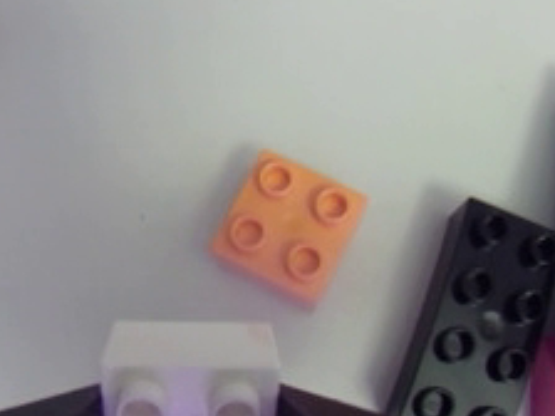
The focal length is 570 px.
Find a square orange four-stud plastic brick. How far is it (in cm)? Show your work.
Pixel: (286, 229)
Edges: (262, 278), (315, 172)
Span in pixels = sqrt((315 - 262)^2 + (278 - 172)^2) = 119 px
Physical span ≈ 3.1 cm
Depth = focal length * physical span / span in pixels = 570 * 3.1 / 119 = 14.8 cm
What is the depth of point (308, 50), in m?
0.17
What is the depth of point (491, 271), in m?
0.13
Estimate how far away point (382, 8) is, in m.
0.17
